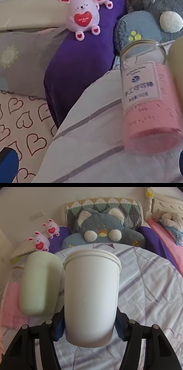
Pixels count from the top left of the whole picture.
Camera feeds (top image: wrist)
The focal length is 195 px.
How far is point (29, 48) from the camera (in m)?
0.849
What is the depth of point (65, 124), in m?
0.263
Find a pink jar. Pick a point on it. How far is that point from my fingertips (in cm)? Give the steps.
Where the fingertips would meet: pixel (97, 143), depth ≈ 13.1 cm
Pink jar: pixel (149, 103), depth ≈ 18.5 cm
Ahead = object depth - fingertip depth = 18.5 - 13.1 = 5.4 cm
Right of the fingertips ≈ 5.1 cm
Down from the fingertips ≈ -2.5 cm
Total distance = sqrt(ahead^2 + right^2 + down^2) = sqrt(5.4^2 + 5.1^2 + (-2.5)^2) = 7.8 cm
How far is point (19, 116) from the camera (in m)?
0.813
